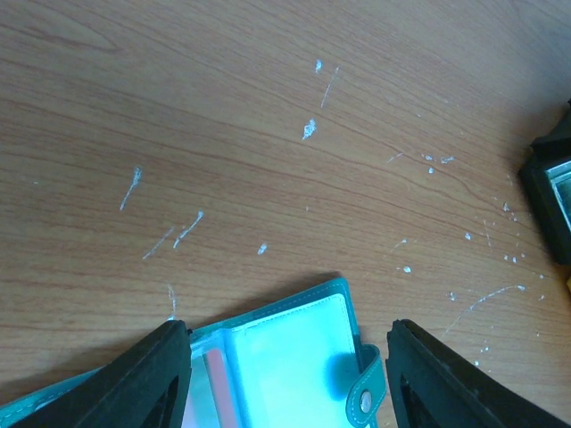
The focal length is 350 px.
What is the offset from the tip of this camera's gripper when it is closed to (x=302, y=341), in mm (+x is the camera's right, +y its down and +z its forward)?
(8, 25, 70)

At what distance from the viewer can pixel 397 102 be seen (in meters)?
0.23

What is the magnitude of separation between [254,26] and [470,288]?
0.23 meters

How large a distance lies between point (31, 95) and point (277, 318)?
13.6 centimetres

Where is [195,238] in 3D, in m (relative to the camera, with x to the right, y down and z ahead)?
(-0.039, 0.011, 0.158)

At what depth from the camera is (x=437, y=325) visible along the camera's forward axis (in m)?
0.23

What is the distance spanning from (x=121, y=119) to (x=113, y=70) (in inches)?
0.81

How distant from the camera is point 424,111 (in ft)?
0.79

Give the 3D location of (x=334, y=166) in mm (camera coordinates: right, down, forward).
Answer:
(29, -28, 199)

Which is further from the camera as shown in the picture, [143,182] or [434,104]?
[434,104]

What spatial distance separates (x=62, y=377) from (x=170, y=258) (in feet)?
0.19

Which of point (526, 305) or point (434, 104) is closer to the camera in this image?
point (434, 104)

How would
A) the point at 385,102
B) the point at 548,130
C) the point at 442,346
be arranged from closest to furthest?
1. the point at 442,346
2. the point at 385,102
3. the point at 548,130

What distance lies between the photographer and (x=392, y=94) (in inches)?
8.87

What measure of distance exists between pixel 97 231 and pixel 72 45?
0.248 feet

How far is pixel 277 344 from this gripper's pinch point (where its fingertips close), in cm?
7.0

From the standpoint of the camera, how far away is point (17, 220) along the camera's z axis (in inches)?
4.99

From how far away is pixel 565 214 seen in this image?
10.74 inches

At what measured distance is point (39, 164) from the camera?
131 mm

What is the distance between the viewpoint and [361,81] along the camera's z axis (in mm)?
213

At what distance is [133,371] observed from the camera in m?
0.07

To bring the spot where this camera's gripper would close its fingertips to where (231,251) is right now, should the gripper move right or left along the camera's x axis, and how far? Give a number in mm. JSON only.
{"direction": "left", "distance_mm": 26}

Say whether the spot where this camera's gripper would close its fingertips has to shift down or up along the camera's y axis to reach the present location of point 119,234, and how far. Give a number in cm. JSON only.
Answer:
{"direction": "up", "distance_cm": 2.7}

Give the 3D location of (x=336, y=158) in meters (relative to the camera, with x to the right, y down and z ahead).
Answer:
(0.031, -0.033, 0.200)

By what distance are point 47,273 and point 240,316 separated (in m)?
0.08

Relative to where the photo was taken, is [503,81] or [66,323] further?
[503,81]

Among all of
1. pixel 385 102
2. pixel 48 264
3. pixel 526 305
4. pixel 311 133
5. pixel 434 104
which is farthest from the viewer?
pixel 526 305
